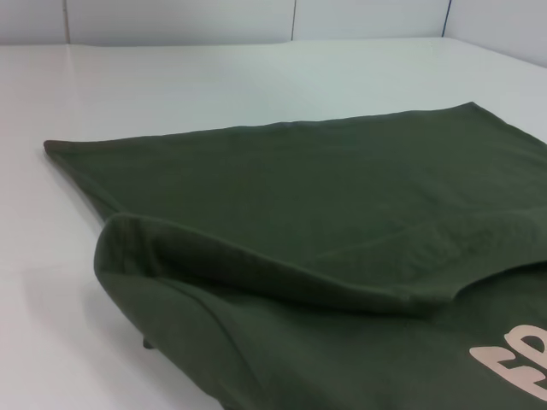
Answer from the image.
Ranking pixel (12, 219) and pixel (435, 136) by depth, the farther comes out as pixel (435, 136).
Ranking pixel (62, 125) and pixel (376, 330) by depth, the farther comes out as pixel (62, 125).
Ranking pixel (158, 69) and pixel (84, 323) by depth, the farther comes out as pixel (158, 69).
From the lens, pixel (291, 296) is about 30.3 centimetres away.
The straight-line distance between pixel (62, 125) and pixel (12, 219) is 18.7 centimetres.
